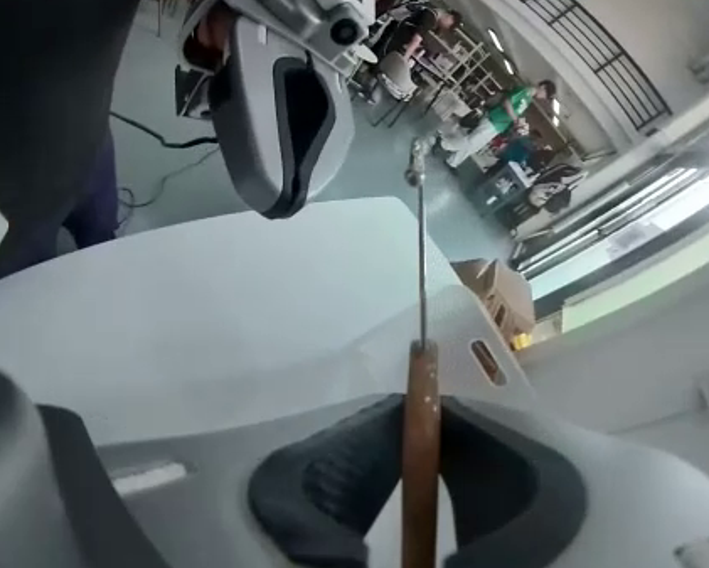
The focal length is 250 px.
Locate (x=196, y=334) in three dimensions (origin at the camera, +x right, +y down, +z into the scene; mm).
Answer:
(-229, 73, 356)

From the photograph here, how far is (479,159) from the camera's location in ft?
12.693

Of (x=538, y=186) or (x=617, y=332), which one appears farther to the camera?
(x=538, y=186)

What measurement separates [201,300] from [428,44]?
559.4 centimetres

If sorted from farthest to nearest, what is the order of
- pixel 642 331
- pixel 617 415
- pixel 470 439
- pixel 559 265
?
1. pixel 559 265
2. pixel 642 331
3. pixel 617 415
4. pixel 470 439

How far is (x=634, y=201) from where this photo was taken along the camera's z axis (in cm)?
143.2

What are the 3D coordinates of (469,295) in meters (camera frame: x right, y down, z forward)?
(0.147, 0.017, 0.307)

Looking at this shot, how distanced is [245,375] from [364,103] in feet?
11.435

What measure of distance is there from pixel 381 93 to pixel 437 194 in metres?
1.484

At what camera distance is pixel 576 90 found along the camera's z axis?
8.134ft

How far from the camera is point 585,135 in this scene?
2891 mm

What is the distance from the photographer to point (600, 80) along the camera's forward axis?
213.1 centimetres

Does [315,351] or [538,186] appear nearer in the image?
[315,351]

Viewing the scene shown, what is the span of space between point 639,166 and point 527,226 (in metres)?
1.927

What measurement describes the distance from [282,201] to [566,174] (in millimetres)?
4175

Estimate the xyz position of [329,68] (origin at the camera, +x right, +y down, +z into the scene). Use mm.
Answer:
(-24, -136, 135)

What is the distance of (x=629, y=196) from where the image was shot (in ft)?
5.509

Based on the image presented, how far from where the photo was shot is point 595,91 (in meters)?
2.275

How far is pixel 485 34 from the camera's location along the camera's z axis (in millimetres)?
3209

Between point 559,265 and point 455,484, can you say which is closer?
point 455,484

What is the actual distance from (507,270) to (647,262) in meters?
1.048

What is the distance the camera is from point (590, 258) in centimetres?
149.4

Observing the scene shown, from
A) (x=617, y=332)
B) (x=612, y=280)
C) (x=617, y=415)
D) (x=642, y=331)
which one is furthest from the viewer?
(x=612, y=280)
